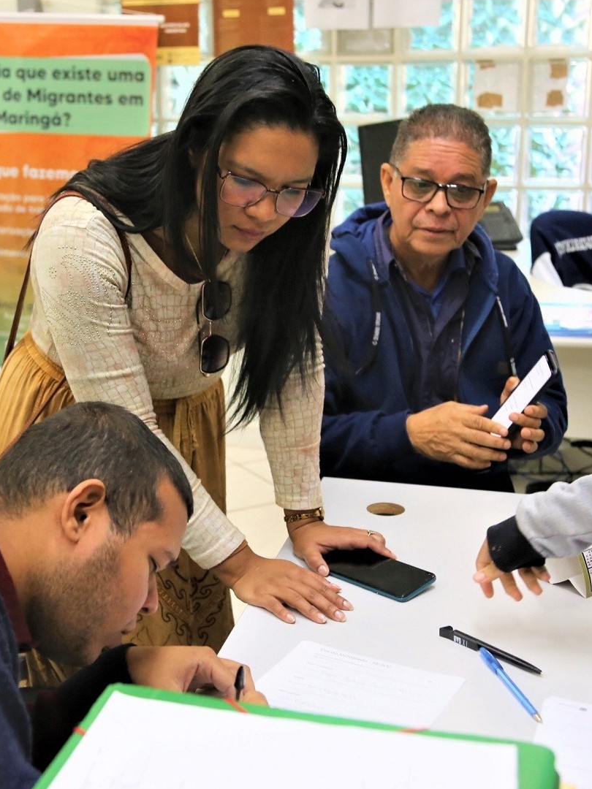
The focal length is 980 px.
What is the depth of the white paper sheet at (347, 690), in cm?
121.3
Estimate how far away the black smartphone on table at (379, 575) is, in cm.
151.1
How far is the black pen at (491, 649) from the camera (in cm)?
130.7
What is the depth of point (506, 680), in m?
1.228
